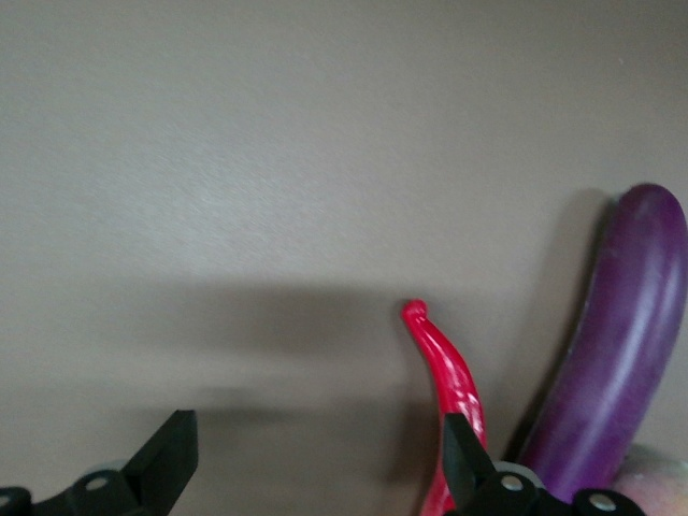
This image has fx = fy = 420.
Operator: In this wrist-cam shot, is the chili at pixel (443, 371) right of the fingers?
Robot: Yes
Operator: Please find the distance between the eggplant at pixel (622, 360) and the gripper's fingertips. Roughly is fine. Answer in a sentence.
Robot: I estimate 137 millimeters.
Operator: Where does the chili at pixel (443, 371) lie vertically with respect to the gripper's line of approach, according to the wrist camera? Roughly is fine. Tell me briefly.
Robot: Approximately 9 millimeters up.
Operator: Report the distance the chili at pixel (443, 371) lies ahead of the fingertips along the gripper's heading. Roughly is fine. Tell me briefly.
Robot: About 31 millimeters.
